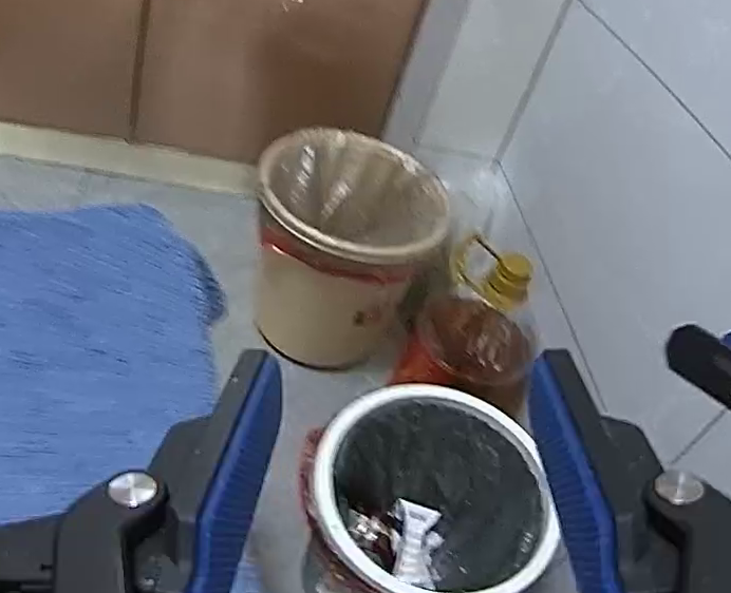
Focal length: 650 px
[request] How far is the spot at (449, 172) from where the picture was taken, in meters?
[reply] Around 0.998 m
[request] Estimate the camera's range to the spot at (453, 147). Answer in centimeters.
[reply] Around 98.5 cm
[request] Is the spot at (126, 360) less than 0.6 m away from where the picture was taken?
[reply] Yep
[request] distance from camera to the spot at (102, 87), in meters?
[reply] Around 1.035 m
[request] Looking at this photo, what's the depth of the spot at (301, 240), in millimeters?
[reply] Around 808 mm
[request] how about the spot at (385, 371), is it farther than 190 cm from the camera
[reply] Nope
